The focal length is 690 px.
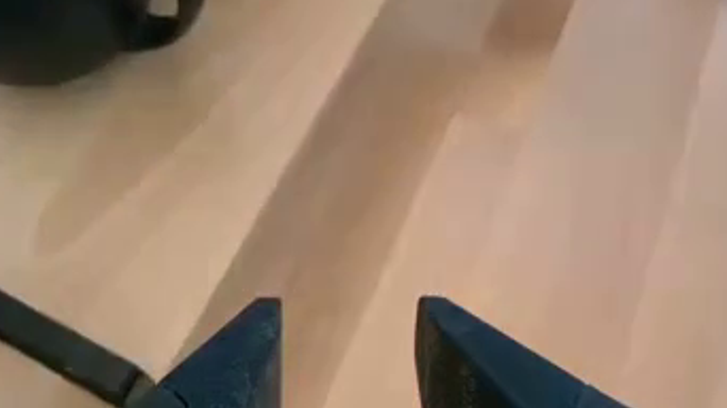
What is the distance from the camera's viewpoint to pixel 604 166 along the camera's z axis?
45.2cm

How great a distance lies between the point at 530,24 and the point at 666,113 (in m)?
0.109

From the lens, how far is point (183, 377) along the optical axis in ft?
0.244

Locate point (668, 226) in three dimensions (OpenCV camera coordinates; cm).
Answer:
(18.0, 1.3, 43.5)

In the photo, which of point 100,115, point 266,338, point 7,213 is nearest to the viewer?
point 266,338

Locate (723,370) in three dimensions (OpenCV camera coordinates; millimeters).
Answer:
(193, 91, 397)

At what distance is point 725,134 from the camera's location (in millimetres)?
465

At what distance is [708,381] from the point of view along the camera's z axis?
39.3 cm

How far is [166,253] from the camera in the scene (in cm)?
25.9

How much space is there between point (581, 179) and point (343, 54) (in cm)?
21.0

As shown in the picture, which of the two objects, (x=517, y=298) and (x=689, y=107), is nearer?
(x=517, y=298)

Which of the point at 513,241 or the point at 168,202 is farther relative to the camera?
the point at 513,241

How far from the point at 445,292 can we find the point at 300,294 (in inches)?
3.33

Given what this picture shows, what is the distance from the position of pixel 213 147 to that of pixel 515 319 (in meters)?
0.213

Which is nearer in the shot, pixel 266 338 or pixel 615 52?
pixel 266 338

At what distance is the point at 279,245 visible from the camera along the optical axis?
1.378ft

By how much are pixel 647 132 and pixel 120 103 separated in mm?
335

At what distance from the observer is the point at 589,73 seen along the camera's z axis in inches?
19.08

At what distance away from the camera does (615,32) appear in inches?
19.73

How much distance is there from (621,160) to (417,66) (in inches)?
5.70

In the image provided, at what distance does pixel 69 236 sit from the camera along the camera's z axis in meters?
0.260

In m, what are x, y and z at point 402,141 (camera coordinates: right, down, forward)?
(0.024, -0.041, 0.456)

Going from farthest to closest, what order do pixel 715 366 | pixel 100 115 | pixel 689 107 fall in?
pixel 689 107
pixel 715 366
pixel 100 115
